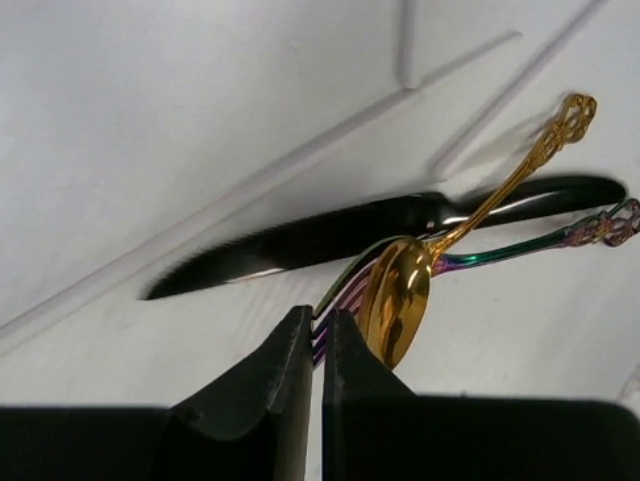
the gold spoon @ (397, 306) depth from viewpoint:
179 mm
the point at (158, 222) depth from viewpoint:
172 mm
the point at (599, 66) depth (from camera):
218 mm
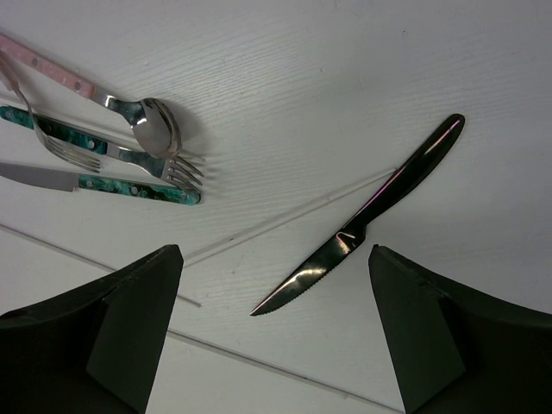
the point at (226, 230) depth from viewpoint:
279 mm
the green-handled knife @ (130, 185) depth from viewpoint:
285 mm
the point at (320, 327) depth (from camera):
278 mm
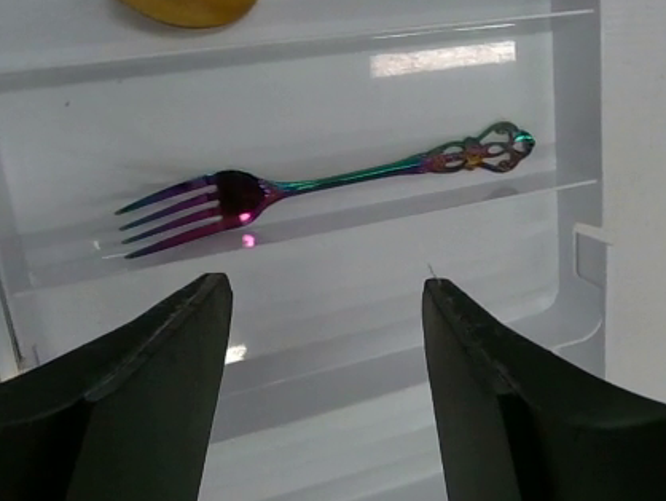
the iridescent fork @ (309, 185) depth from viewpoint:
284 mm
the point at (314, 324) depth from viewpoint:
307 mm
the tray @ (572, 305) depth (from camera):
341 mm
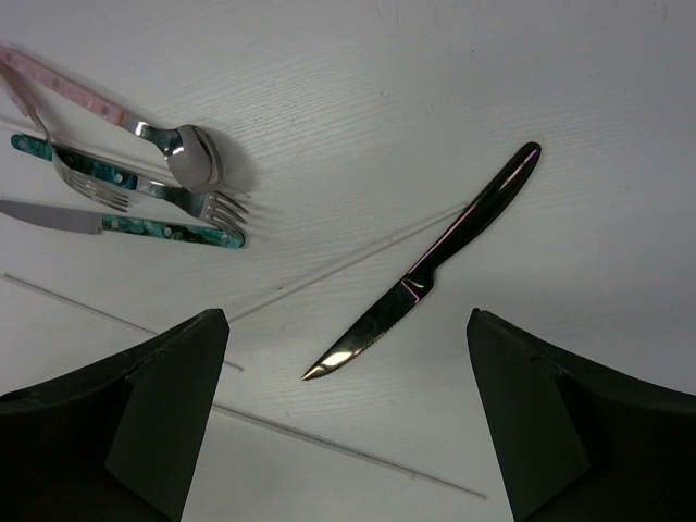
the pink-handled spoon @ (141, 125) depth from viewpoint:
299 mm
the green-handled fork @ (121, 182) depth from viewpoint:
307 mm
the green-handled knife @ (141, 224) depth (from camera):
313 mm
